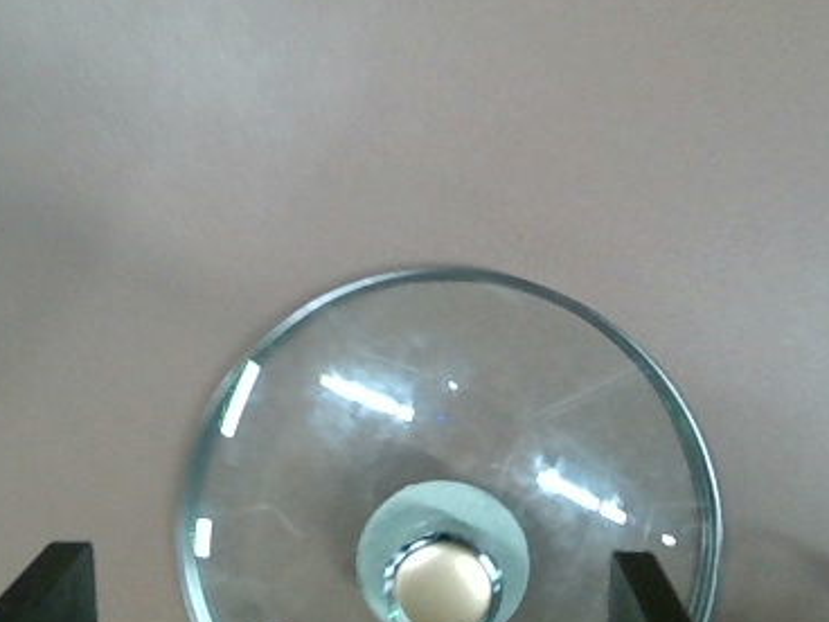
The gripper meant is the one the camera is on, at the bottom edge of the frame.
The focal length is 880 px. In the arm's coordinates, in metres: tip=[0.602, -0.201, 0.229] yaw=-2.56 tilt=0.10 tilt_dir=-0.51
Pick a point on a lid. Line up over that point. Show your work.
Lid: at (357, 391)
Going straight down, the gripper lands at: (411, 405)
Error right in the picture ≈ -0.024 m
Error up in the picture ≈ 0.007 m
Picture right, in the arm's axes = (cos(yaw), sin(yaw)) = (cos(-2.56), sin(-2.56)) = (-0.836, -0.549)
Picture up, in the arm's axes = (-sin(yaw), cos(yaw)) = (0.549, -0.836)
Move = error right × picture right + error up × picture up = -0.024 × (-0.836, -0.549) + 0.007 × (0.549, -0.836) = (0.024, 0.007) m
New position = tip + move = (0.602, -0.201) + (0.024, 0.007) = (0.626, -0.194) m
Length of the move = √(0.024² + 0.007²) = 0.025 m
Lined up before moving (within 0.02 m)? 0.025 ≥ 0.02, so no
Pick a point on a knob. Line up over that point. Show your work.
Knob: at (447, 589)
Going straight down, the gripper lands at: (411, 405)
Error right in the picture ≈ 0.015 m
Error up in the picture ≈ -0.060 m
Picture right, in the arm's axes = (cos(yaw), sin(yaw)) = (cos(-2.56), sin(-2.56)) = (-0.836, -0.549)
Picture up, in the arm's axes = (-sin(yaw), cos(yaw)) = (0.549, -0.836)
Move = error right × picture right + error up × picture up = 0.015 × (-0.836, -0.549) + (-0.060) × (0.549, -0.836) = (-0.045, 0.042) m
New position = tip + move = (0.602, -0.201) + (-0.045, 0.042) = (0.557, -0.159) m
Length of the move = √((-0.045)² + 0.042²) = 0.062 m
Lined up before moving (within 0.02 m)? 0.062 ≥ 0.02, so no
